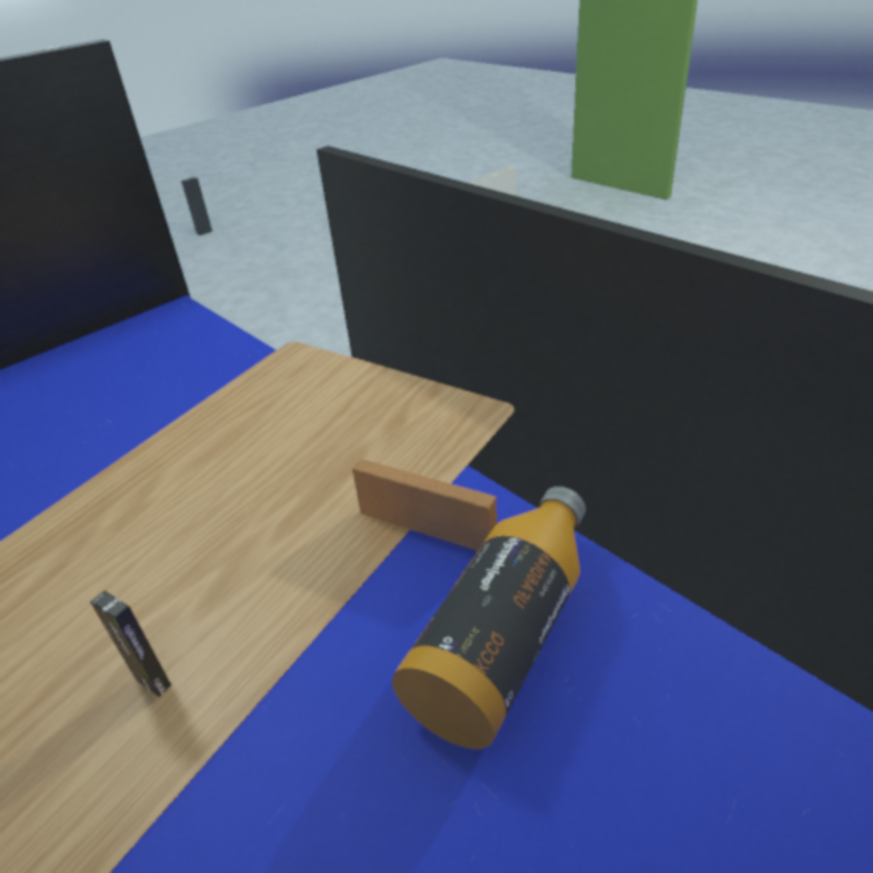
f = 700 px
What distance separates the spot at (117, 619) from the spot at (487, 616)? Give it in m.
Approximately 0.201 m.
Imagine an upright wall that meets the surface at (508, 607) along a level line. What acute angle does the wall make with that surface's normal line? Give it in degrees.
Approximately 25 deg.
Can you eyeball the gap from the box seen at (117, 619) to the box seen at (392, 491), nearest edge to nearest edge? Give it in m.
Approximately 0.177 m.
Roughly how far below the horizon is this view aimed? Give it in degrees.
Approximately 38 deg.
